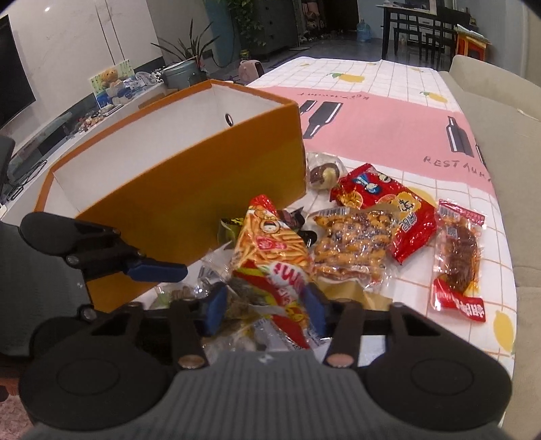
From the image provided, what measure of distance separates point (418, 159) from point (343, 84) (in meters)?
0.37

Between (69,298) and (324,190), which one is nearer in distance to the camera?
(69,298)

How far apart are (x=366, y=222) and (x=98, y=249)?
0.22 m

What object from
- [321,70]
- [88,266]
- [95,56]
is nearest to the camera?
[88,266]

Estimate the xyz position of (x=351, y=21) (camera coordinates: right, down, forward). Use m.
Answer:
(1.730, -4.233, 3.650)

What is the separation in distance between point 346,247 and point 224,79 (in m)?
2.53

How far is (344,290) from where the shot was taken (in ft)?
0.62

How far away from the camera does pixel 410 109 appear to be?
0.42 m

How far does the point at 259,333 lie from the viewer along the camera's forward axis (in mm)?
180

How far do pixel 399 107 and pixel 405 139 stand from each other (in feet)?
0.48

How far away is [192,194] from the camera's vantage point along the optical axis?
8.22 inches

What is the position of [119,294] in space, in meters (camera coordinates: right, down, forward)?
(-0.149, 0.066, 0.220)

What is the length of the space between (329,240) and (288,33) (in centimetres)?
381.4

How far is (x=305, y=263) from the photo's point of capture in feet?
0.46

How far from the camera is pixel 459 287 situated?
175 mm

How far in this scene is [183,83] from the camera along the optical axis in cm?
147.6

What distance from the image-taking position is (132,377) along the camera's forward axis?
0.05 meters

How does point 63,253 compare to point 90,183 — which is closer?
point 63,253

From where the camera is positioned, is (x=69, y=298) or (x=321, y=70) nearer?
(x=69, y=298)

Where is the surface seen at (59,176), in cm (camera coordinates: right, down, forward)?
(-31.0, -7.8, 28.0)

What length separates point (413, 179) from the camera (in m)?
0.29

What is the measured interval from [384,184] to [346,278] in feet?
0.39

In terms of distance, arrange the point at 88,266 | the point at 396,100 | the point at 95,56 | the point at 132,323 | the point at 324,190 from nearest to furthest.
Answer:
the point at 132,323
the point at 88,266
the point at 324,190
the point at 396,100
the point at 95,56
